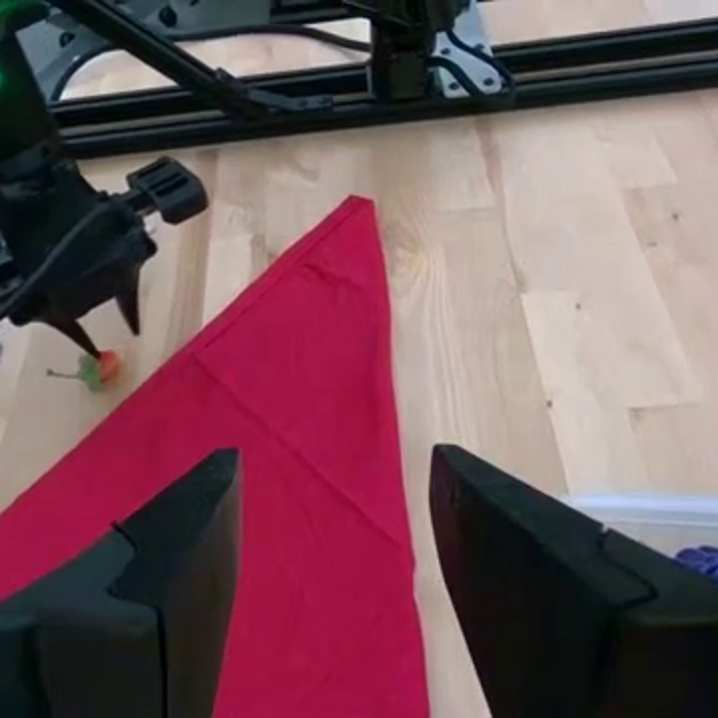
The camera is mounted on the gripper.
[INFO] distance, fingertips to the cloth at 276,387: 33.6cm.
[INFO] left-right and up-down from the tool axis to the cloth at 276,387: Left 0.9cm; down 11.7cm.
